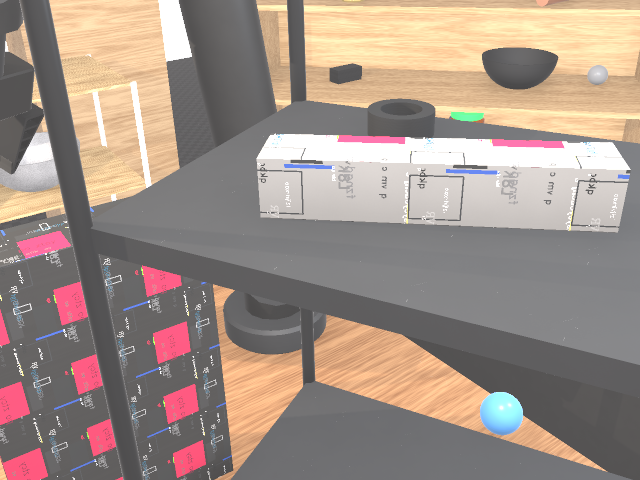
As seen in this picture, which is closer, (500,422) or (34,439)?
(34,439)

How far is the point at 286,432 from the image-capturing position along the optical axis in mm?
697

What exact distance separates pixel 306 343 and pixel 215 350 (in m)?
0.154

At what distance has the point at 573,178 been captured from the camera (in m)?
0.373

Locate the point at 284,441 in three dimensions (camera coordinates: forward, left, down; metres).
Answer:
(0.686, 0.035, 0.199)

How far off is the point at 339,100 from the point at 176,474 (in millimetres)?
994

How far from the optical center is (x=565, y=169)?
371 mm

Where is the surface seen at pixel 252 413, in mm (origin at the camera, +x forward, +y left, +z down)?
(747, 72, 186)

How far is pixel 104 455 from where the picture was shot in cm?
58.1

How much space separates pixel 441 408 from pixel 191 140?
3.004 meters

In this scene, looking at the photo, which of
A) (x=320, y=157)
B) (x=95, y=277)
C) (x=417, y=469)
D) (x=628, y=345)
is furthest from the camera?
(x=417, y=469)

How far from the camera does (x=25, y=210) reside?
1.354 m

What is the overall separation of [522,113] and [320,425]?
3.011 ft

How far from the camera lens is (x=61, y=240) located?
0.500 m

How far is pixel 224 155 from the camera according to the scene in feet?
1.646

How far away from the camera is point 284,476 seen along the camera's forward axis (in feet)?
2.122

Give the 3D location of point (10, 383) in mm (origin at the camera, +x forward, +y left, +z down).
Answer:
(507, 226, 105)

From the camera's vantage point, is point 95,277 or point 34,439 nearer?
point 95,277

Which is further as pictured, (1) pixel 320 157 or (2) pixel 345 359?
(2) pixel 345 359

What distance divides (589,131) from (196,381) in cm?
135.5

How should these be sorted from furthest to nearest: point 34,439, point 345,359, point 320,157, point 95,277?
point 345,359
point 34,439
point 95,277
point 320,157

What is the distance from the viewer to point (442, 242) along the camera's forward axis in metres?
0.380

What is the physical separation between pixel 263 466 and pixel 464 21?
1248mm
